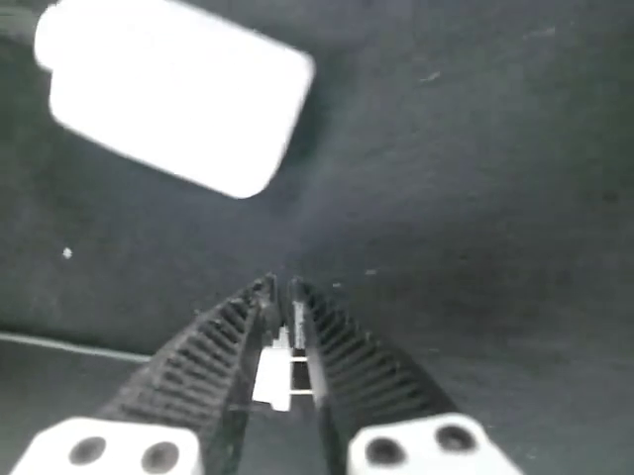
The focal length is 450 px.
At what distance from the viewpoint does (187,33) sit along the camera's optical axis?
0.087m

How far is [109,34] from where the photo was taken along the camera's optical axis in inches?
3.50

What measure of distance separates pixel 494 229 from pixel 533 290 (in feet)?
0.074

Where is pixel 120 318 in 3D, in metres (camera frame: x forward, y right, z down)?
(0.138, -0.058, 0.027)

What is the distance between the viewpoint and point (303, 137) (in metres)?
0.112

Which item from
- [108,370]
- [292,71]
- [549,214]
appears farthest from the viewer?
[108,370]

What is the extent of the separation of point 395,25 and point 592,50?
4.4cm

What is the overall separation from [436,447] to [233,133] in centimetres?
7.0

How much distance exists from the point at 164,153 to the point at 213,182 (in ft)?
0.038

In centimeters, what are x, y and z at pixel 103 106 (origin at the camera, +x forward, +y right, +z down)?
(9.4, -4.3, -2.6)

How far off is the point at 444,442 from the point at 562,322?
7.2 centimetres

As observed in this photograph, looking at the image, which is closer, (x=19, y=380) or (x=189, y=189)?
(x=189, y=189)

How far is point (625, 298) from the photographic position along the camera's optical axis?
12.4 cm

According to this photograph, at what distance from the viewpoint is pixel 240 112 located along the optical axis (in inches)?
3.60

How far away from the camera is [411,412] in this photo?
0.084m

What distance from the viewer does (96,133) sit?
9.6 centimetres

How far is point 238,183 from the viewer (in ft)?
0.323

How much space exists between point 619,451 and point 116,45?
187 mm

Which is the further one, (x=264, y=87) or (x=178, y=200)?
(x=178, y=200)

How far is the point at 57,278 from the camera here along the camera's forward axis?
13.3cm

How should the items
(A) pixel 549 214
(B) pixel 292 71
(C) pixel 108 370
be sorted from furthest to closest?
(C) pixel 108 370, (A) pixel 549 214, (B) pixel 292 71

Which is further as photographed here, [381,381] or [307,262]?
[307,262]

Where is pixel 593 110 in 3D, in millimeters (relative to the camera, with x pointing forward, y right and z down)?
(105, 66, -28)
